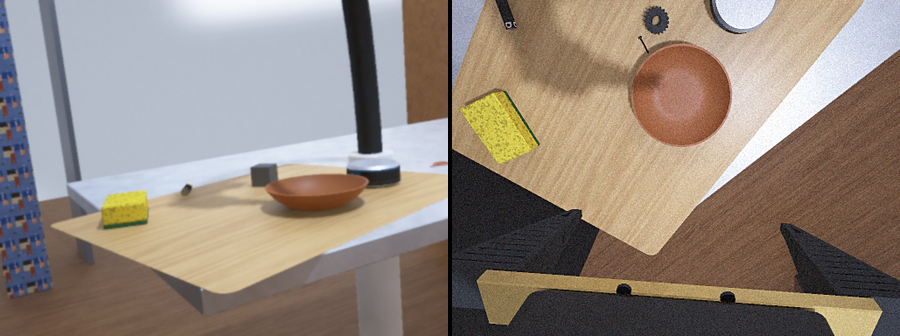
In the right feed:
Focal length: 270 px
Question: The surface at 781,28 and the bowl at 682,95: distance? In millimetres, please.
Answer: Around 170 mm.

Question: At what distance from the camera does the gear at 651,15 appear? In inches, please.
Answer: The gear at 651,15 sits about 14.7 in away.

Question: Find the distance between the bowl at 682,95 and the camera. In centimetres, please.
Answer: Roughly 42.4 cm from the viewpoint.

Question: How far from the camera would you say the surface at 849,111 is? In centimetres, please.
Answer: 115.8 cm.

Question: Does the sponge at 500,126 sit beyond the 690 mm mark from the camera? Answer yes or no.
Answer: no

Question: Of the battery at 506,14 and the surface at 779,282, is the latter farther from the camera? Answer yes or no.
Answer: yes

